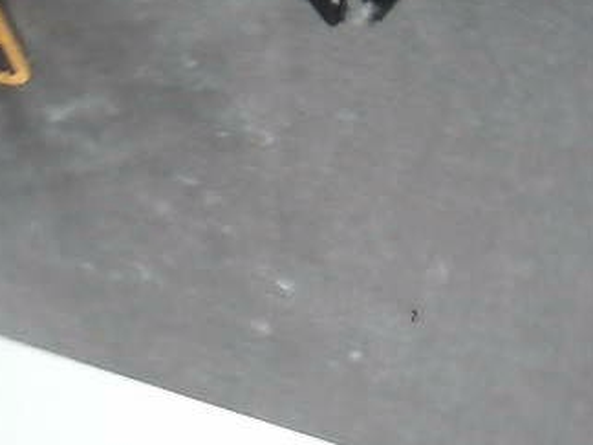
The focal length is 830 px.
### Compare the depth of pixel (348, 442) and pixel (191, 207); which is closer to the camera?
pixel (191, 207)

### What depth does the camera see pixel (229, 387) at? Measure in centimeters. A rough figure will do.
69

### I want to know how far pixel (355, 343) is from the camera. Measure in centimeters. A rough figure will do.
53

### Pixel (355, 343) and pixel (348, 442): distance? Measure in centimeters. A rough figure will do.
21

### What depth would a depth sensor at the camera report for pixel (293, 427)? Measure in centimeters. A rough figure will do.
72

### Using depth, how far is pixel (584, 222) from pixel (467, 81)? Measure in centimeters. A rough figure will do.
9

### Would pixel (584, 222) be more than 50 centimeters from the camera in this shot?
no

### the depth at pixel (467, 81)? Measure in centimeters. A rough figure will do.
30

